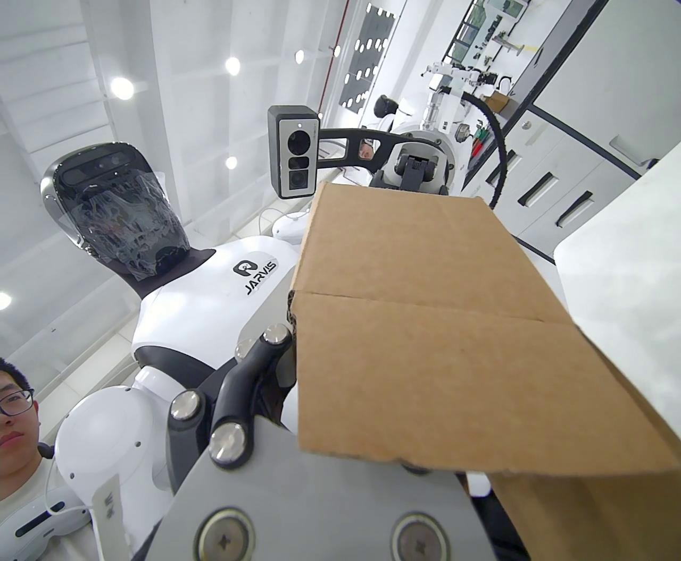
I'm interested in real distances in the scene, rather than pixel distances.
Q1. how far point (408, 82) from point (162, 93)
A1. Estimated: 527 cm.

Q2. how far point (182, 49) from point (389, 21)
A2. Estimated: 478 cm.

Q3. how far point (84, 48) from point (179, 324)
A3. Estimated: 428 cm.

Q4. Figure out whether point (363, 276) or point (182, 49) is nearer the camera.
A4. Point (363, 276) is closer.

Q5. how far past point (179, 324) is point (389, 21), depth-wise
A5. Close to 520 cm.

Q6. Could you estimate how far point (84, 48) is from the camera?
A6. Approximately 255 cm.

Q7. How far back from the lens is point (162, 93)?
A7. It's 343 cm away.

